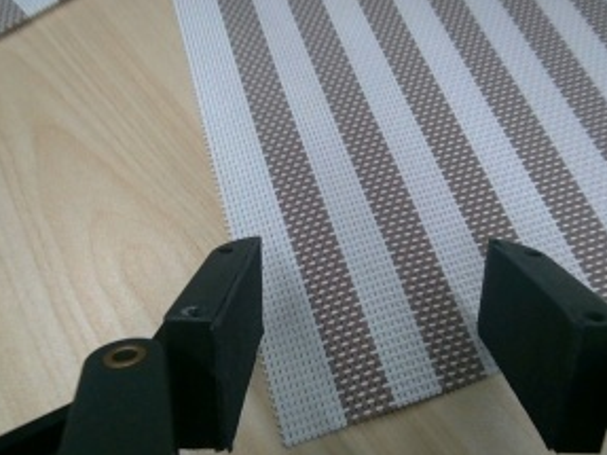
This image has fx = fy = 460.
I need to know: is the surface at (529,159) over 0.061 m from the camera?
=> Yes.
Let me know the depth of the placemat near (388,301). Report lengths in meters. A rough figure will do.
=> Approximately 0.11 m.
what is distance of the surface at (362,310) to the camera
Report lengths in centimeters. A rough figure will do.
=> It's 11 cm away.
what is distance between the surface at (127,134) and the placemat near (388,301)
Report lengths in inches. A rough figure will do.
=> roughly 3 in
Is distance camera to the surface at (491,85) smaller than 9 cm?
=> No.
